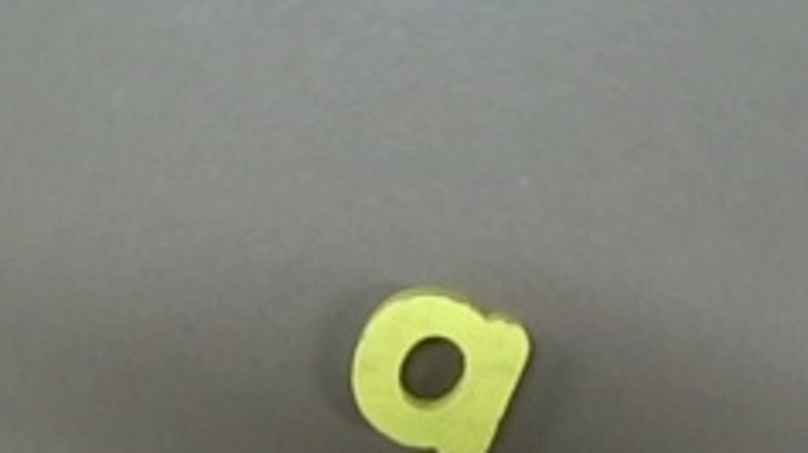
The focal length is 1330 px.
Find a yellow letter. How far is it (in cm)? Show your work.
Pixel: (451, 424)
Opposite edges: (358, 341), (509, 404)
Size in pixels = √((509 - 358)² + (404 - 341)²) = 164 px
True size ≈ 2.6 cm
Depth = focal length × true size / size in pixels = 1330 × 2.6 / 164 = 21.1 cm
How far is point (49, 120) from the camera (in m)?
0.205
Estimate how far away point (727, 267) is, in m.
0.206
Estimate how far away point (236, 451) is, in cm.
21.6
